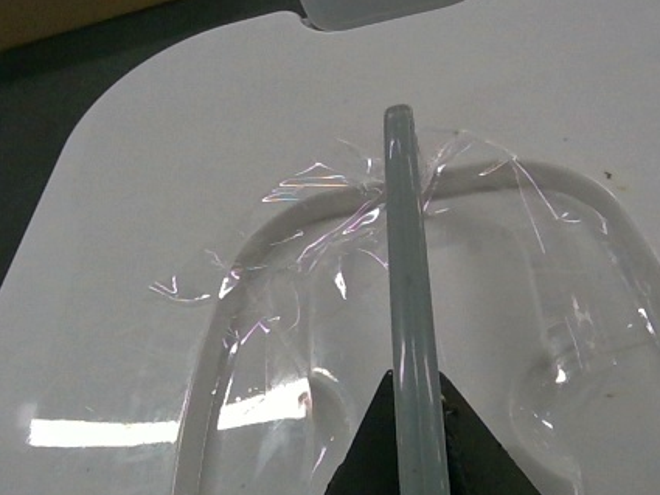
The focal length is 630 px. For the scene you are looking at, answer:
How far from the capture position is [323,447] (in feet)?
0.39

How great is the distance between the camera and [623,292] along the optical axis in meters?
0.12

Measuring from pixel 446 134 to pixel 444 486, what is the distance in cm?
10.9

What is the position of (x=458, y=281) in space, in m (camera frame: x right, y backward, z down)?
(0.027, -0.133, 0.007)

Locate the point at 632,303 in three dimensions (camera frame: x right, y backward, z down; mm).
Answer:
(59, -119, 11)

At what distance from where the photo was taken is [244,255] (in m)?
0.16

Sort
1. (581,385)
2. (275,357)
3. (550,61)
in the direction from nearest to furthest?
(581,385) → (275,357) → (550,61)

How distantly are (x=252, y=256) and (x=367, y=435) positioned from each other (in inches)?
3.36

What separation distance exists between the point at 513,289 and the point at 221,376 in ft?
0.21

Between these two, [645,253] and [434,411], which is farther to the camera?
[645,253]

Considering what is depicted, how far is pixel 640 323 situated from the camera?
116mm

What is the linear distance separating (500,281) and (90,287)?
0.10 m

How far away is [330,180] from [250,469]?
0.249 feet

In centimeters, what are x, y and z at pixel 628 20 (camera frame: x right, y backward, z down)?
(8.1, -16.8, -6.2)

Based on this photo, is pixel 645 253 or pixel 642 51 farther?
pixel 642 51

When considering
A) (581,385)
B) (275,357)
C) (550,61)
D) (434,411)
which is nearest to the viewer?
(434,411)

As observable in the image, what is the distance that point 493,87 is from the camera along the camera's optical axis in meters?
0.17

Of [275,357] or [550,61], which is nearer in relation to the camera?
[275,357]

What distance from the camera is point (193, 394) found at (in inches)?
5.27

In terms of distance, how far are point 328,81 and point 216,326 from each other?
0.09m

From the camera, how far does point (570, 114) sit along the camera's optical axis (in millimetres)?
154

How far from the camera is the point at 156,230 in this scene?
0.562 feet

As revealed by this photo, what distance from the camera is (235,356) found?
13.8 centimetres
